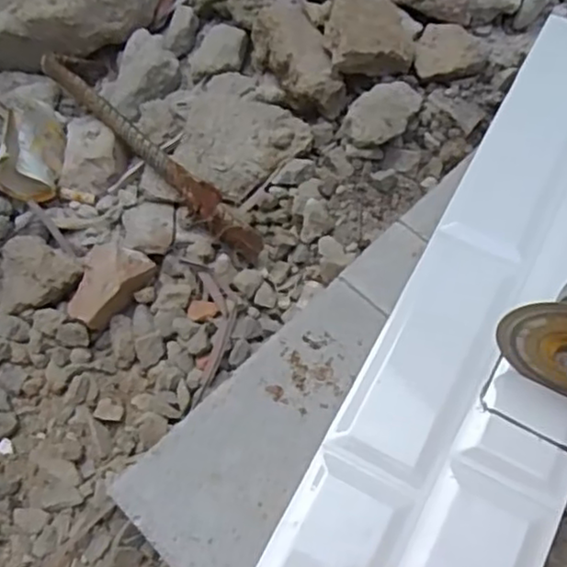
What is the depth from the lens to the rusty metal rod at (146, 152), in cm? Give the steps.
Edges: (49, 56), (259, 257)
True span parallel to the image plane ≈ 26.8 cm
Span in pixels = √((259 − 49)² + (257 − 56)²) = 291 px
Focal length ≈ 660 px
Depth = focal length × true span ÷ span in pixels = 660 × 26.8 ÷ 291 = 60.8 cm
